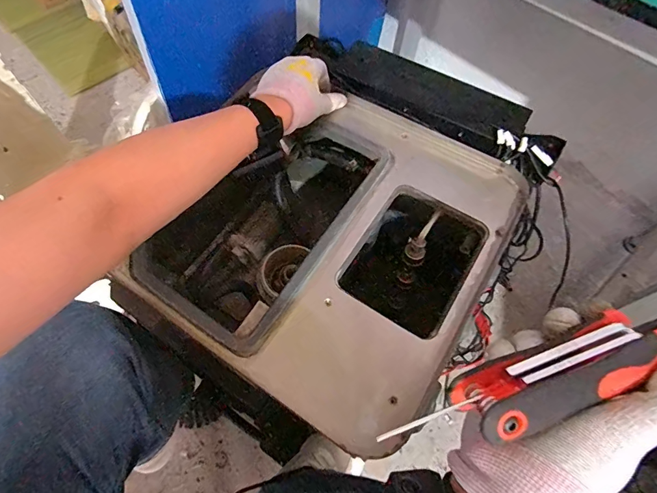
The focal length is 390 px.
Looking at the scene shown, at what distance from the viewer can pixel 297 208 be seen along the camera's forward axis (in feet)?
2.064

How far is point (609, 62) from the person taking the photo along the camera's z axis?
1.202 meters

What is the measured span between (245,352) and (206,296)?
262mm

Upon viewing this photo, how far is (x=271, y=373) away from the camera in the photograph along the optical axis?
36.7 centimetres

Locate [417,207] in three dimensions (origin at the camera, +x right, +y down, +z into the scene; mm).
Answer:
(117, -52, 539)

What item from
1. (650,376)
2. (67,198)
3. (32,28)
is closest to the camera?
(650,376)

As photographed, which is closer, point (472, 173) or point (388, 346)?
point (388, 346)

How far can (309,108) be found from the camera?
18.00 inches

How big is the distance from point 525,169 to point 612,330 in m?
0.337

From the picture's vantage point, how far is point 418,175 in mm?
488

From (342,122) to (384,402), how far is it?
0.332 meters

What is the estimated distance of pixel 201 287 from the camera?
1.970ft

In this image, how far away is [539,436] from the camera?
0.216 metres

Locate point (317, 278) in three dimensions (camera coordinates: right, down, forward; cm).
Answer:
(-1.3, 3.3, 40.5)

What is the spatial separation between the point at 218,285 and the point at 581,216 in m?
1.154

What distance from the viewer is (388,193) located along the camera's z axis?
46.7 cm

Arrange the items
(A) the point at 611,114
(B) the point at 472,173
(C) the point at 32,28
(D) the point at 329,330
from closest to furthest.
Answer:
(D) the point at 329,330 < (B) the point at 472,173 < (A) the point at 611,114 < (C) the point at 32,28

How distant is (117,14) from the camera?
3.924ft

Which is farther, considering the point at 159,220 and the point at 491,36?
the point at 491,36

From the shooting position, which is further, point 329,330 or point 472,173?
point 472,173

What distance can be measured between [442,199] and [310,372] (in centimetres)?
25.3

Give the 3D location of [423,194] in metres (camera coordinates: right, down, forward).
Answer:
(0.110, -0.061, 0.474)

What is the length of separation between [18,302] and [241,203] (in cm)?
39.5
